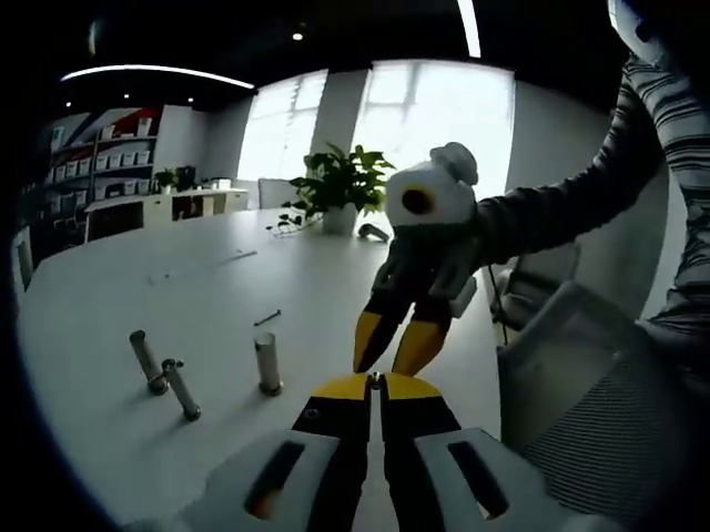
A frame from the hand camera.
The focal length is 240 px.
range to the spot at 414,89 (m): 2.19
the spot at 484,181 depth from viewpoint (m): 2.19
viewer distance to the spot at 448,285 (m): 0.17
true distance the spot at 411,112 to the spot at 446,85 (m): 0.59
